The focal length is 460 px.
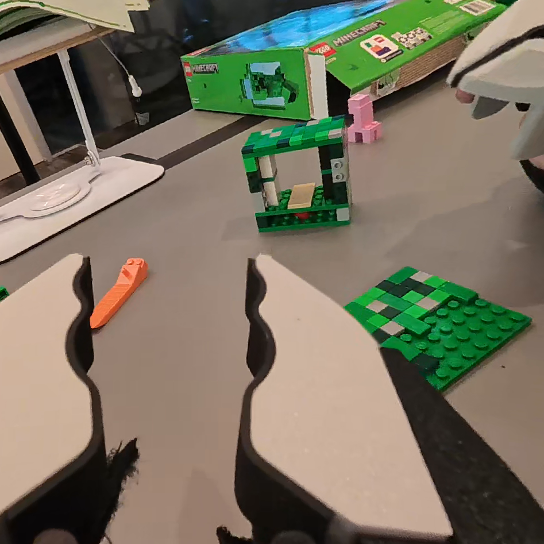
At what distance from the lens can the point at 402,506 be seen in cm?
6.9

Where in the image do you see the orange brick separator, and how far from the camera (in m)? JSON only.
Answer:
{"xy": [120, 294], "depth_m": 0.305}

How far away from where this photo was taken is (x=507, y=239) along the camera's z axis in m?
0.293

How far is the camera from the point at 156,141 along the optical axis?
631mm

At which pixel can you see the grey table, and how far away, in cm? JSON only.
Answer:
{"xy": [216, 339], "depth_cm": 25.9}

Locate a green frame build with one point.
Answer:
(300,177)

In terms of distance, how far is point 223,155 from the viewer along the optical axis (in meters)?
0.515

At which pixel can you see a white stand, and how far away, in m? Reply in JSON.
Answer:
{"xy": [61, 207], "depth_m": 0.465}

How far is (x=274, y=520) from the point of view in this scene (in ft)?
0.238

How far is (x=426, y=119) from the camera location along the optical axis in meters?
0.473

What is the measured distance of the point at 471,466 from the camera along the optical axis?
7.7 cm
